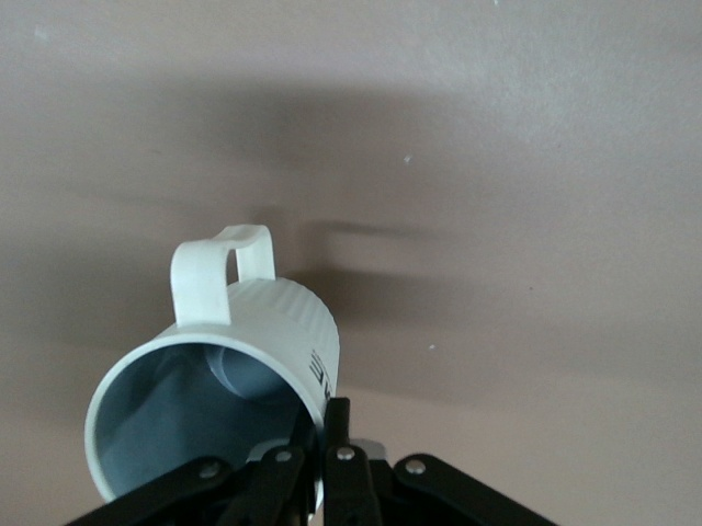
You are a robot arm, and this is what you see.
Q1. For this image, determine the depth of pixel (x=443, y=172). Tell me briefly.
A1. Pixel (x=443, y=172) sits about 21.8 cm away.

Q2. what is distance of pixel (x=529, y=483) to the camera
Tell me briefly.
A2. Around 28.4 cm.

Q3. Check which of pixel (x=406, y=305) and pixel (x=618, y=49) is farther from the camera. Tell me briefly.
A3. Pixel (x=406, y=305), I'd say.

Q4. distance between pixel (x=55, y=376) and pixel (x=443, y=172)? Tell me briefly.
A4. 29.8 cm or so.

Q5. Tell me the distance from the camera to pixel (x=55, y=376). Tell me briefly.
A5. Roughly 29.8 cm from the viewpoint.

Q6. How far away does pixel (x=488, y=216) sit from the point where this was shot? Tell me briefly.
A6. It's 22.4 cm away.

Q7. Compute the depth of pixel (x=364, y=335) in camera coordinates. Tell me briefly.
A7. The depth is 25.8 cm.

